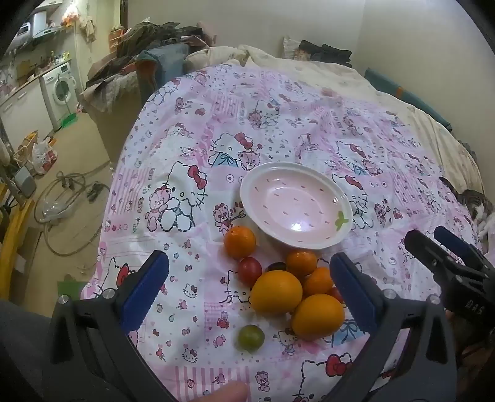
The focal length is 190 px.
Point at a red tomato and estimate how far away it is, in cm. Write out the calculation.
Pixel: (250, 271)
Edge pixels: (240, 281), (256, 259)
Apparent size = √((256 − 240)² + (281 − 259)²) = 27 px
Real size ≈ 3.4 cm
Depth = focal length × real size / apparent size = 190 × 3.4 / 27 = 23.9 cm
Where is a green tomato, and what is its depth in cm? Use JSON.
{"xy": [251, 337], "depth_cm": 16.4}
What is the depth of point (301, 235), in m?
0.283
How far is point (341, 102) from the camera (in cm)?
57.2
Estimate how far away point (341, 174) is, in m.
0.386
